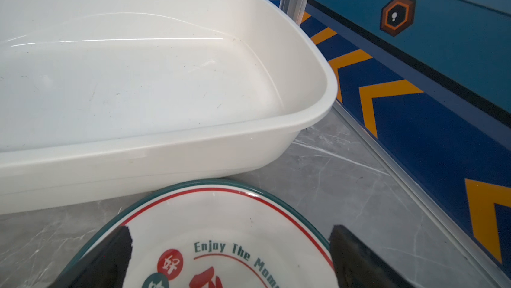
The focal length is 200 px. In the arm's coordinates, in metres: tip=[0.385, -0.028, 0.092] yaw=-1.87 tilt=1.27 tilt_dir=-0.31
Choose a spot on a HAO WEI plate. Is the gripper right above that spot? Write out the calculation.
HAO WEI plate: pixel (225, 247)
Spot straight below the gripper: (221, 276)
Error right in the picture ≈ 0.003 m
Error up in the picture ≈ 0.019 m
Picture right, in the arm's axes = (cos(yaw), sin(yaw)) = (cos(-1.87), sin(-1.87)) = (-0.295, -0.956)
Picture up, in the arm's axes = (-sin(yaw), cos(yaw)) = (0.956, -0.295)
Move = error right * picture right + error up * picture up = 0.003 * (-0.295, -0.956) + 0.019 * (0.956, -0.295) = (0.017, -0.008) m
New position = tip + move = (0.385, -0.028) + (0.017, -0.008) = (0.402, -0.036) m
Distance to move = sqrt(0.017^2 + (-0.008)^2) = 0.019 m
Lined up (within 0.02 m)? 0.019 < 0.02, so yes
